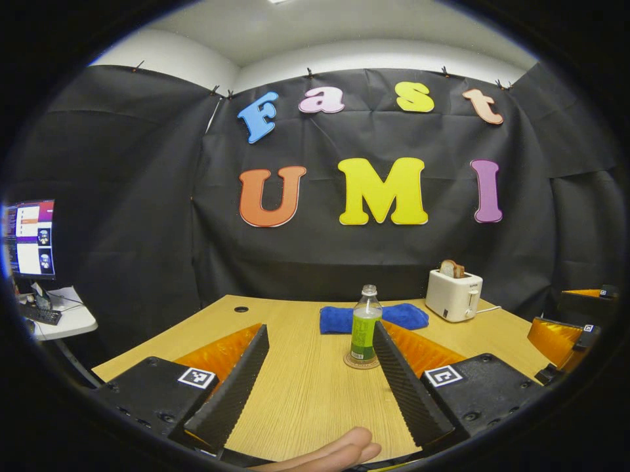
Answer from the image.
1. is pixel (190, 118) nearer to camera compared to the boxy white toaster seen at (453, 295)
no
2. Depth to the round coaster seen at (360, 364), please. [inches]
13.9 in
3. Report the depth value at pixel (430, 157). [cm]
66.2 cm
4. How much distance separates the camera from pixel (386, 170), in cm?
70.5 cm
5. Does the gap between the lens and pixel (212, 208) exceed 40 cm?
yes
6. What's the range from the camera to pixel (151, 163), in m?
0.658 m
